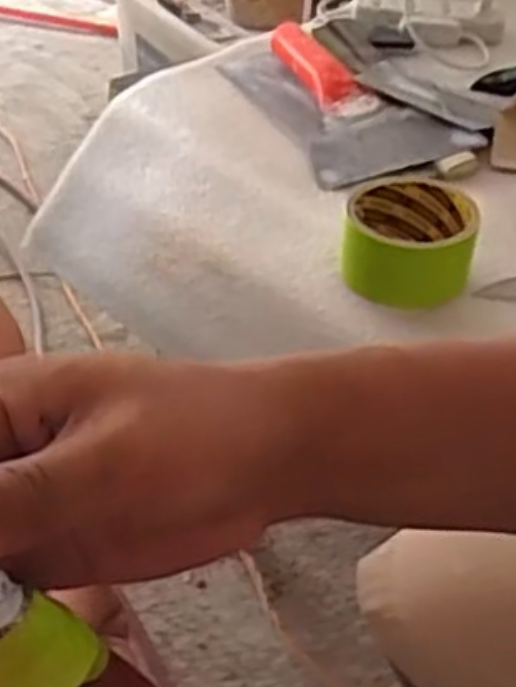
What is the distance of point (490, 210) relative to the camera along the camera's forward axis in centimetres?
79.8

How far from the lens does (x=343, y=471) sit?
331mm

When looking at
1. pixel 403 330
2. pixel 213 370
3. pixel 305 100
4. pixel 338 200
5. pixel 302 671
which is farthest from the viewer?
pixel 302 671

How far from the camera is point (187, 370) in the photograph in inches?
11.83

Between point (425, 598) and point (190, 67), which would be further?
point (190, 67)

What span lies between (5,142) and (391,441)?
1738 millimetres

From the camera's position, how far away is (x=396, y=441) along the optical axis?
33.3 centimetres

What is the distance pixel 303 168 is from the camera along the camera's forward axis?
82.1 centimetres

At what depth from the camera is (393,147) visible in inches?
33.37

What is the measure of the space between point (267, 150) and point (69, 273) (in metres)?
0.202

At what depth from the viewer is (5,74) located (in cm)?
218.3

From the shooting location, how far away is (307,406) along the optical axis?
32.0 cm

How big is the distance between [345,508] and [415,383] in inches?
1.91

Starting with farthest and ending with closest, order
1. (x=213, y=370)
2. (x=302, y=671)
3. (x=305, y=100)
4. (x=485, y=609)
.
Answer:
(x=302, y=671), (x=305, y=100), (x=485, y=609), (x=213, y=370)

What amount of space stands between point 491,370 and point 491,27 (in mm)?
775

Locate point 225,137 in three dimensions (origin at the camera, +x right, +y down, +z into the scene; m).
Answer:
(-0.029, -0.172, 0.864)

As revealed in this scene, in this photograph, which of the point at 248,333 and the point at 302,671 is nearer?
the point at 248,333

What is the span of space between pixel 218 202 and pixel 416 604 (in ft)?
1.337

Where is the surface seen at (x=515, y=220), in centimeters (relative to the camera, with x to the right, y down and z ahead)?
(19.1, -9.1, 78.9)

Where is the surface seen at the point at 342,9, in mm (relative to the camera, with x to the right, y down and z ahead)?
(82, -333, 1054)

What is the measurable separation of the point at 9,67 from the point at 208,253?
1.611 metres

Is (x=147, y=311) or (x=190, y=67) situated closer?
(x=147, y=311)

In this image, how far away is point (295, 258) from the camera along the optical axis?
0.742 m
